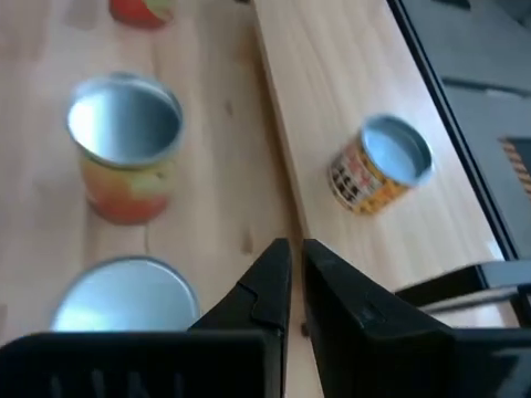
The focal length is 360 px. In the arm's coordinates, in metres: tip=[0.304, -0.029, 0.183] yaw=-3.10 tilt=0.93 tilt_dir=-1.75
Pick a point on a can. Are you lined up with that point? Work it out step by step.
Can: at (383, 165)
Where the gripper would land, going straight down: (213, 350)
Error right in the picture ≈ 0.101 m
Error up in the picture ≈ 0.117 m
Picture right, in the arm's axes = (cos(yaw), sin(yaw)) = (cos(-3.10), sin(-3.10)) = (-0.999, -0.042)
Picture up, in the arm's axes = (-sin(yaw), cos(yaw)) = (0.042, -0.999)
Move = error right × picture right + error up × picture up = 0.101 × (-0.999, -0.042) + 0.117 × (0.042, -0.999) = (-0.096, -0.121) m
Target = tip + move = (0.304, -0.029) + (-0.096, -0.121) = (0.208, -0.150) m
Length of the move = √((-0.096)² + (-0.121)²) = 0.154 m
Lined up (within 0.02 m)? 0.154 ≥ 0.02, so no
